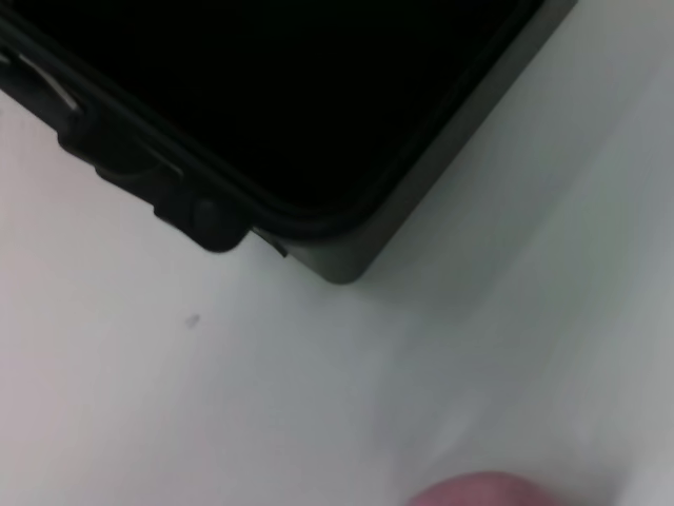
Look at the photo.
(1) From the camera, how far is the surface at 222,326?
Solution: 23.4cm
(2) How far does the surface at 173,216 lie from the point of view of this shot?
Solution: 14.1cm
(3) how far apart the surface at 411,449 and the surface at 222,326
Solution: 7.8cm
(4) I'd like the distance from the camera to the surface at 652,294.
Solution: 22.3cm
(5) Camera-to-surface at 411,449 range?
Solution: 21.9cm
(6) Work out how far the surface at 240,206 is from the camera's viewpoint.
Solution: 13.9cm
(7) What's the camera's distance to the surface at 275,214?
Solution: 13.7cm
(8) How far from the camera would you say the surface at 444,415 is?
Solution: 22.1cm
